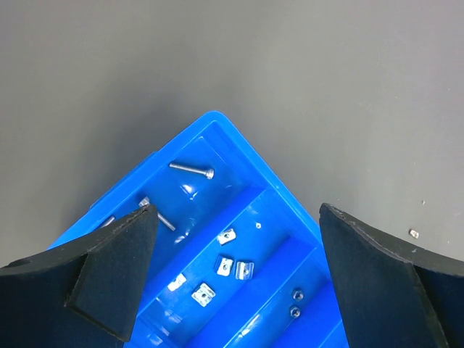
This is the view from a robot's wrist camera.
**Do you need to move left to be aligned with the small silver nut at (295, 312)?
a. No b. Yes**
a. No

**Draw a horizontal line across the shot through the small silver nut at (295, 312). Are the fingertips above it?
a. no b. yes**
b. yes

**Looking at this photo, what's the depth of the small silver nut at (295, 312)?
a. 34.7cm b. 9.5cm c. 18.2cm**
a. 34.7cm

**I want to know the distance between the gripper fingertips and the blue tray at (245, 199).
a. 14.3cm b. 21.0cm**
a. 14.3cm

